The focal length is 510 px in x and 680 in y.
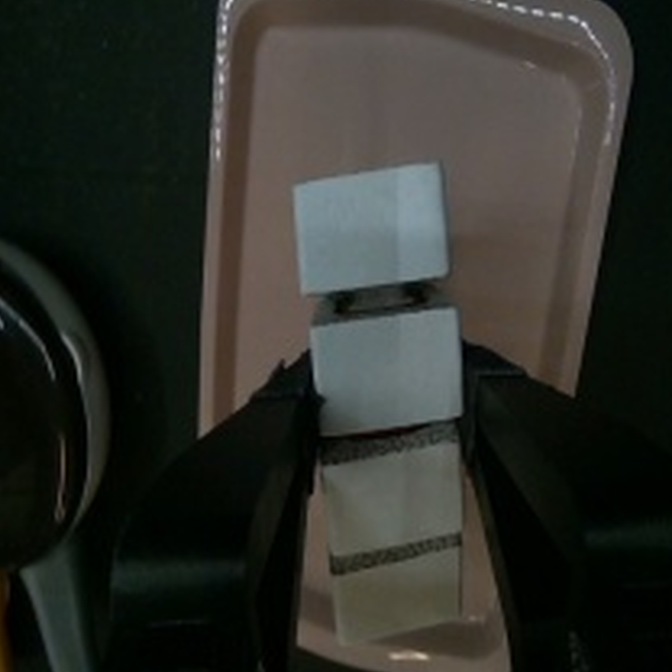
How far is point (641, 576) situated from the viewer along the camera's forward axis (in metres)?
0.07

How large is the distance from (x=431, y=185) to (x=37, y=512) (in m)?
0.19

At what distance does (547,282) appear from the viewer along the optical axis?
0.648 feet

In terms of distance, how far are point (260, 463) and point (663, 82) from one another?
18.2cm

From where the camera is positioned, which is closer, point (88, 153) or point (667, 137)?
point (667, 137)

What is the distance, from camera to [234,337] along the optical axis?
0.746ft

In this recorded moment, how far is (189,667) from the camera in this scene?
70 millimetres

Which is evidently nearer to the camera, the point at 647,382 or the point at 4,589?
the point at 647,382

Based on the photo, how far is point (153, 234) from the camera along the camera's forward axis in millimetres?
232

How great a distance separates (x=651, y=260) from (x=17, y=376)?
0.25 metres

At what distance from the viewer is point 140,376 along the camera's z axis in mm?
248

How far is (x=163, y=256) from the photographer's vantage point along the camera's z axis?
23.3 centimetres

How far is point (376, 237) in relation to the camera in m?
0.11

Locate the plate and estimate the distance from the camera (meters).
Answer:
(544, 189), 0.191 meters

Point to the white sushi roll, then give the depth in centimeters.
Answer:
(389,382), 11.8 centimeters

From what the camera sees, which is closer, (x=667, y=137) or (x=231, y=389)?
(x=667, y=137)

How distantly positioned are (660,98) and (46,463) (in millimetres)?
259

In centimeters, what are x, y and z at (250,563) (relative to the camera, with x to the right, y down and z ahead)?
(-1.2, 2.4, 7.4)

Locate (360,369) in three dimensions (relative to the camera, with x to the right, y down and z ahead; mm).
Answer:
(6, 6, 118)
